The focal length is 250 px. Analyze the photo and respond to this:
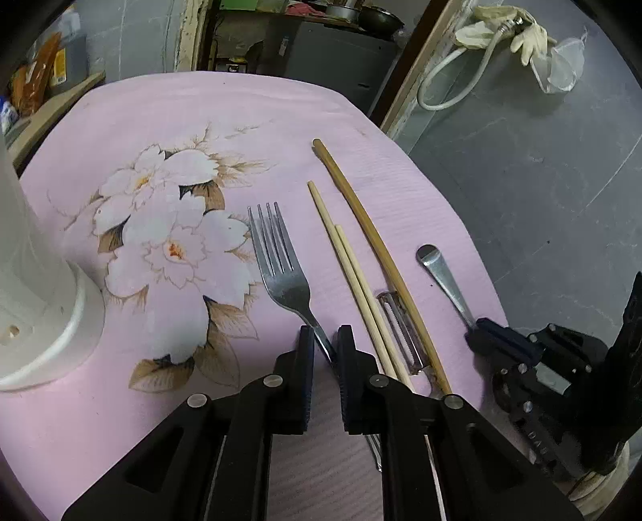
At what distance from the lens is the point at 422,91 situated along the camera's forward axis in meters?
0.539

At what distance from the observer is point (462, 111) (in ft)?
1.966

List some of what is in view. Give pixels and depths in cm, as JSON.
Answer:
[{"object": "steel fork", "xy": [283, 276], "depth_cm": 13.8}, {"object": "spoon handle", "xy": [442, 276], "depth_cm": 16.6}, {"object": "longer tan chopstick", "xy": [372, 241], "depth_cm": 16.4}, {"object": "pink floral cloth", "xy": [161, 120], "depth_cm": 17.8}, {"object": "metal peeler", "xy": [401, 332], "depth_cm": 13.7}]

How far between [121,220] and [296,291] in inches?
4.91

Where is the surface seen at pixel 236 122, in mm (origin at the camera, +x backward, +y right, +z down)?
(-205, -87, -150)

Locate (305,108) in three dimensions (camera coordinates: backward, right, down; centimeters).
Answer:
(-26.3, -2.0, -20.5)

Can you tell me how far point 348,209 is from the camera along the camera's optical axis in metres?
0.180

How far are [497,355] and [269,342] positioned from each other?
0.150 metres

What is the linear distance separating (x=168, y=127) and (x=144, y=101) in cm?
9.7

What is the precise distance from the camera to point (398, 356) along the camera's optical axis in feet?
0.423

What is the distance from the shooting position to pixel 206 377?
96 mm

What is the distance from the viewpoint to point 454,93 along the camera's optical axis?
0.591 meters

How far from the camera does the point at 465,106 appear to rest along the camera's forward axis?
22.89 inches

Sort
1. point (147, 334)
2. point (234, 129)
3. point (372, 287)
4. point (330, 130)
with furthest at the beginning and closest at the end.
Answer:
point (330, 130) → point (234, 129) → point (372, 287) → point (147, 334)

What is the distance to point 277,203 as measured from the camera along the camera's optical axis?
0.166 m

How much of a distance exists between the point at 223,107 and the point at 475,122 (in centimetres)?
76.0

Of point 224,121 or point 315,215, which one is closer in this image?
point 315,215

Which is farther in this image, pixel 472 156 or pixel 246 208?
pixel 472 156
